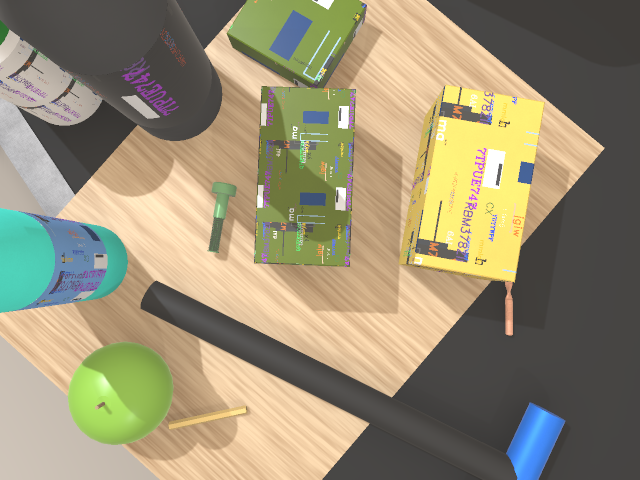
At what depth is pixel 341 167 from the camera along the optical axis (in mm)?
355

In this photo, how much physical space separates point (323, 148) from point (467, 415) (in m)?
0.24

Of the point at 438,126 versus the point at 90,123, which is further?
the point at 90,123

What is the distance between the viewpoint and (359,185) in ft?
1.41

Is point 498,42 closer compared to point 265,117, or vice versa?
point 265,117

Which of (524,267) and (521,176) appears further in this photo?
(524,267)

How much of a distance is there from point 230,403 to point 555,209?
30.0 cm

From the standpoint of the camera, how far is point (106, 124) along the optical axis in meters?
0.44

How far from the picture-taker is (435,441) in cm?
39.5

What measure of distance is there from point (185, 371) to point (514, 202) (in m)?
0.28

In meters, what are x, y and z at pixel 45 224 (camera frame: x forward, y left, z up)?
(0.323, 0.165, 0.009)

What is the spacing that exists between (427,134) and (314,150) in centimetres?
9.4

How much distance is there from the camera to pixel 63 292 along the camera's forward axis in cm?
34.1

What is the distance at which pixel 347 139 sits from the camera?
35.6 cm

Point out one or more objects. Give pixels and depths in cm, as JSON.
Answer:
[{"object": "box", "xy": [298, 36], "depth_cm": 40.9}]

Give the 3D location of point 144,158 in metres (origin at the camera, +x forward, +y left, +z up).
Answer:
(0.435, 0.142, 0.066)

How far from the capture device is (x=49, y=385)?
2.919 feet

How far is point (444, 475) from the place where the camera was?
41.9 centimetres
